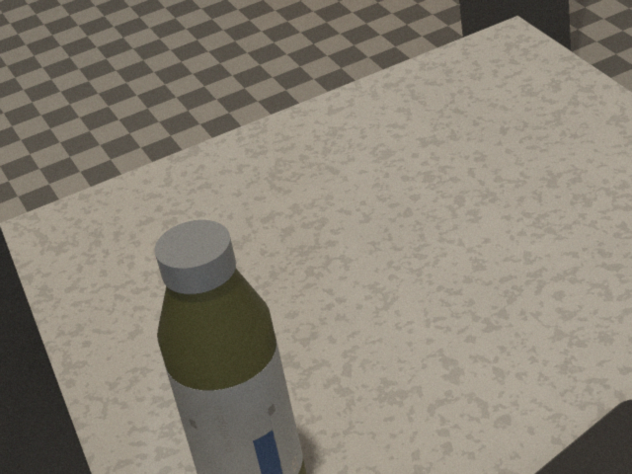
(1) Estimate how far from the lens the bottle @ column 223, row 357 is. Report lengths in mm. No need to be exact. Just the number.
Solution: 539
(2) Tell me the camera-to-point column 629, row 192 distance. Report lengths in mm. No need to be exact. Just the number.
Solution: 745
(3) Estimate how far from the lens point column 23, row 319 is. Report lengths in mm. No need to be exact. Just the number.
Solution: 500
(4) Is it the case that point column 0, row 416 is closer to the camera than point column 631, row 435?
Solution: Yes.
